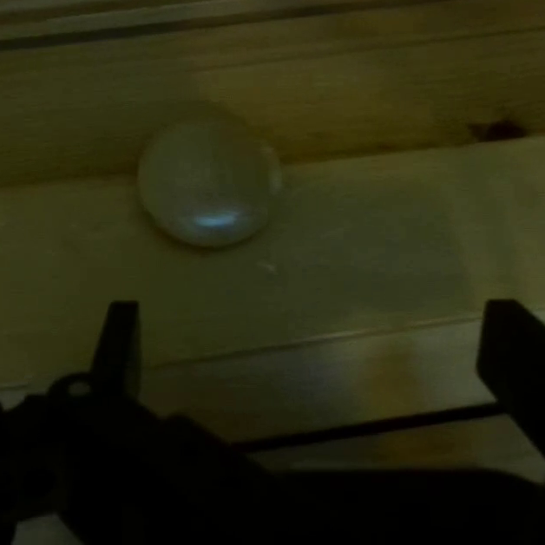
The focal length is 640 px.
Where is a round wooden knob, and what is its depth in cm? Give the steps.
Position in the image: (208, 182)
Opposite edges: (139, 196), (280, 169)
Span in pixels = √((280 - 139)² + (196 - 169)²) = 144 px
Actual span ≈ 4.5 cm
Distance from the camera = focal length × actual span / span in pixels = 640 × 4.5 / 144 = 20.0 cm
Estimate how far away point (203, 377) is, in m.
0.18
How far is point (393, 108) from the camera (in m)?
0.22
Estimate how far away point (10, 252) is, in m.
0.20
